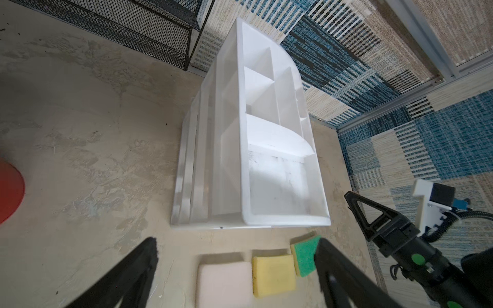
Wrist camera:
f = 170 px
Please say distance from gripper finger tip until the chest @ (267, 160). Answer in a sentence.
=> Right now, the chest is 148 mm from the gripper tips.
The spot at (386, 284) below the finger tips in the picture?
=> Yes.
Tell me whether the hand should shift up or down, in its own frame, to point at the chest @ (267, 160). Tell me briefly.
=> The gripper should go down.
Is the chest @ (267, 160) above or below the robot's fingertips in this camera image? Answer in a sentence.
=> In the camera image, the chest @ (267, 160) is above the robot's fingertips.
